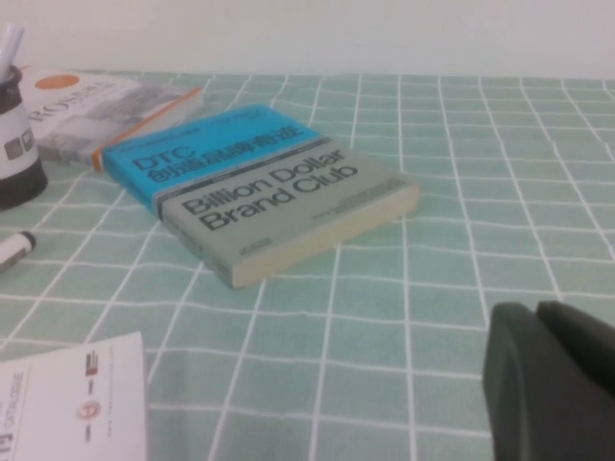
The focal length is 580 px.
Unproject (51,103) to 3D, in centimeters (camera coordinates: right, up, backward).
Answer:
(-27.0, 14.6, -63.7)

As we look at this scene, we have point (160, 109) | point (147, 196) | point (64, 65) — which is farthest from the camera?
point (64, 65)

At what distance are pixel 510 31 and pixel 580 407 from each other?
2.311ft

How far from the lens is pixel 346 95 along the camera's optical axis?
0.680 meters

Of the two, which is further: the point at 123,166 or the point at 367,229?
the point at 123,166

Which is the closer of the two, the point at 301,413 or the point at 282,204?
the point at 301,413

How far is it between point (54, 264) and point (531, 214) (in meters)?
0.354

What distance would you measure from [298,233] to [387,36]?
407 millimetres

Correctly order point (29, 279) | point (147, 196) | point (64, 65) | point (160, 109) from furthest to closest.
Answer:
point (64, 65) > point (160, 109) > point (147, 196) > point (29, 279)

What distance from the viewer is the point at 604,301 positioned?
36.2 cm

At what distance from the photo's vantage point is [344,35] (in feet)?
2.334

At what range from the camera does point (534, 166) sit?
1.692 feet

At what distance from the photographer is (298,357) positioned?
1.070 ft

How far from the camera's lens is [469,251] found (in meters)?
0.410

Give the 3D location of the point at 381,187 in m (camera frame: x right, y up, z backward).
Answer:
(0.063, 0.038, -0.446)

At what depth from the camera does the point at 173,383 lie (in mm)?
312

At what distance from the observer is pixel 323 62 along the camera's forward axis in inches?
28.86

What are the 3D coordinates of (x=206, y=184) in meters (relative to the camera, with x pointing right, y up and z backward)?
(-0.074, 0.041, -0.457)

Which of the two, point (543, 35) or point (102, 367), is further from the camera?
point (543, 35)

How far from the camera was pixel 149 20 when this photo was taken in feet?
2.407

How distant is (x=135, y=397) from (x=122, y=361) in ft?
0.083

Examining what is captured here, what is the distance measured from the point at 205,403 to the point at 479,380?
0.144 m

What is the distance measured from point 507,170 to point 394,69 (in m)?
0.271
